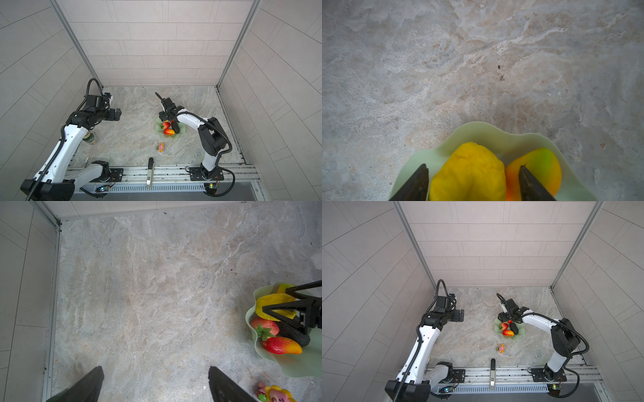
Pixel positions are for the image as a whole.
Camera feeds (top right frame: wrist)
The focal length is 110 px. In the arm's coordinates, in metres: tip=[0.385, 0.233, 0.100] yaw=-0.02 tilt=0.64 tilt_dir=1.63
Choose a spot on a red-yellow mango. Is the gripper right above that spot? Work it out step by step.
Red-yellow mango: pixel (541, 161)
Going straight down, the gripper lands at: (477, 170)
Error right in the image ≈ 0.057 m
Error up in the image ≈ 0.005 m
Image right, in the arm's axes = (cos(yaw), sin(yaw)) = (cos(-0.02), sin(-0.02)) = (1.000, -0.020)
Image up, in the arm's axes = (-sin(yaw), cos(yaw)) = (0.020, 1.000)
Move = error right · image right + error up · image up = 0.057 · (1.000, -0.020) + 0.005 · (0.020, 1.000) = (0.057, 0.004) m
Target = tip + move = (0.385, 0.233) + (0.057, 0.004) = (0.442, 0.237) m
Distance to move = √(0.057² + 0.004²) = 0.057 m
Lined up (within 0.02 m)? 0.057 ≥ 0.02, so no
